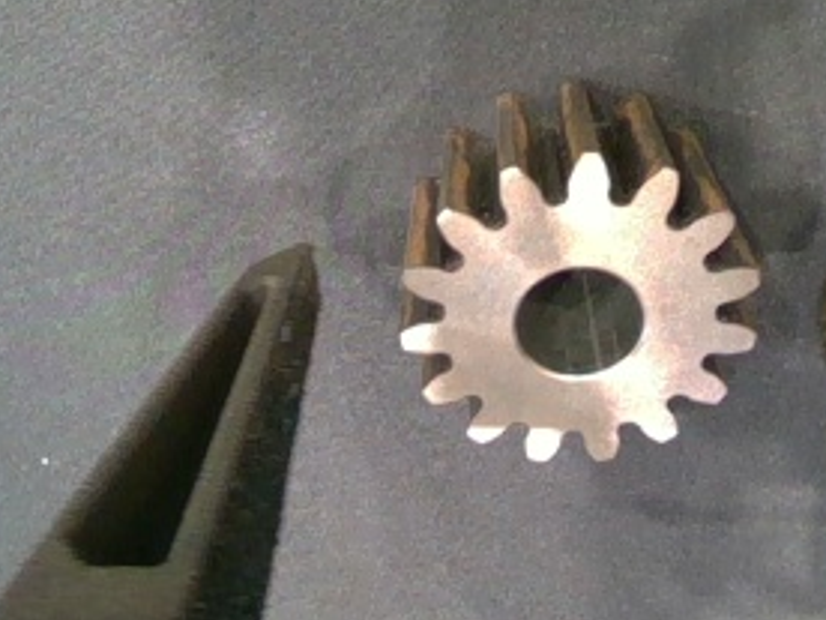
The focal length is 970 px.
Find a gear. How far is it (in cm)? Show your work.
Pixel: (579, 268)
Edges: (405, 272), (758, 272)
Apparent size = 758 - 405 = 353 px
True size: about 4.0 cm
Depth = focal length * true size / apparent size = 970 * 4.0 / 353 = 11.0 cm
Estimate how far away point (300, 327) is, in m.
0.115
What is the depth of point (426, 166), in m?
0.130
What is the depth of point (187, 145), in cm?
12.8
